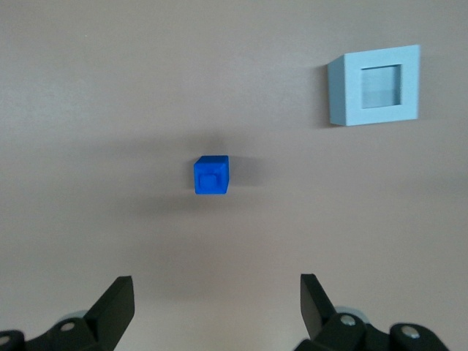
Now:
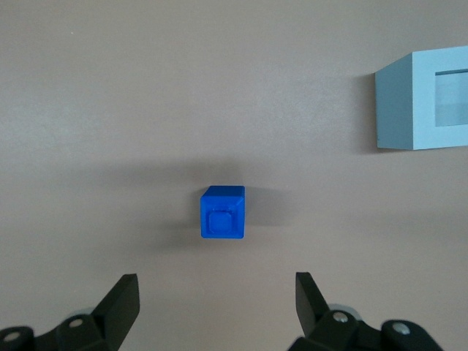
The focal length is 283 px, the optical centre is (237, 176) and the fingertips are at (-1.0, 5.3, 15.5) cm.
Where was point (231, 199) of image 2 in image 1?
[216, 165]
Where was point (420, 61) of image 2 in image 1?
[350, 60]
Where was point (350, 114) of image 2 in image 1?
[308, 97]
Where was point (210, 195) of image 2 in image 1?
[201, 162]
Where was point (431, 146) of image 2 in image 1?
[359, 123]
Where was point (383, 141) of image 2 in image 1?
[333, 118]
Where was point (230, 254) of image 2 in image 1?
[219, 207]
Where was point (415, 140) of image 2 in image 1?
[348, 118]
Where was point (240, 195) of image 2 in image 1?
[224, 162]
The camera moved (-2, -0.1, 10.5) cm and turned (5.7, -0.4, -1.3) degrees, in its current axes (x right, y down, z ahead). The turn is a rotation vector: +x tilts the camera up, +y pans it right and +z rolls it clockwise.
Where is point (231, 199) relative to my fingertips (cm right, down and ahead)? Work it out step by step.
Same point in image 1: (216, 165)
Lens distortion: small
Corrected for the turn = (216, 165) rotated by (-5.7, 0.4, 1.3) degrees = (218, 193)
Shift in x = 218 − 231 = -13 px
Pixels from centre = 218 − 237 = -19 px
Depth = (focal length × move right − pixels from centre × move ahead) ÷ shift = (283 × (-2) − (-19) × 10.5) ÷ (-13) = (-566 − (-199.5)) ÷ (-13) = -366.5 ÷ (-13) = 28.2 cm
Right of the camera = (x − centre x) × depth ÷ focal length = (231 − 237) × 28.2 ÷ 283 = -0.6 cm
Down from the camera = (y − centre y) × depth ÷ focal length = (199 − 176) × 28.2 ÷ 283 = 2.3 cm
From the fingertips = (right, down, depth) − fingertips = (-0.6, 2.3, 28.2) − (-1.0, 5.3, 15.5) = (0.4, -3.0, 12.7) cm
Between the fingers? no
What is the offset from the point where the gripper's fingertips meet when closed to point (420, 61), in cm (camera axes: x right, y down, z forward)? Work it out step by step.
Same point in image 1: (350, 60)
Lens distortion: small
Corrected for the turn = (350, 60) rotated by (-5.7, 0.4, 1.3) degrees = (351, 94)
Shift in x = 351 − 420 = -69 px
Pixels from centre = 351 − 237 = 114 px
Depth = (focal length × move right − pixels from centre × move ahead) ÷ shift = (283 × (-2) − 114 × 10.5) ÷ (-69) = (-566 − 1197) ÷ (-69) = -1763 ÷ (-69) = 25.6 cm
Right of the camera ≈ 16.8 cm
Down from the camera ≈ -10.6 cm
From the fingertips = (right, down, depth) − fingertips = (16.8, -10.6, 25.6) − (-1.0, 5.3, 15.5) = (17.8, -15.9, 10.1) cm
Between the fingers? no
